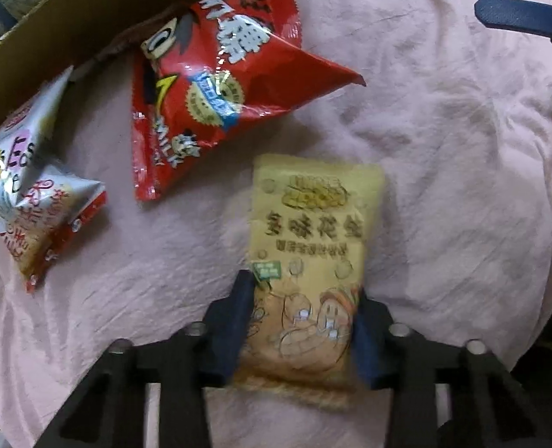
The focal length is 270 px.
[request] Need depth of point x=504, y=199 from the camera. Roughly is fine. Write numbers in words.
[reply] eleven centimetres
[request] What's the z-distance of point x=418, y=262 from the camera? Roughly is fine. Write numbers in words.
[reply] eleven centimetres
[request] Please tell me the depth of point x=237, y=30 as seen from the camera. Roughly is fine. Write numbers in words.
[reply] nine centimetres
[request] Determine the distance from point x=457, y=319 to point x=468, y=244. Roughly is fine. Write numbers in words.
[reply] four centimetres
[request] Straight-line distance, point x=237, y=30 to point x=241, y=94? Roughly is fine. Write numbers in words.
[reply] three centimetres
[request] How far into the scene is point x=457, y=319, counting from the camera? Roughly is fine. Write numbers in words.
[reply] eleven centimetres
[request] Range to point x=209, y=108? Roughly is fine. Write numbers in words.
[reply] ten centimetres
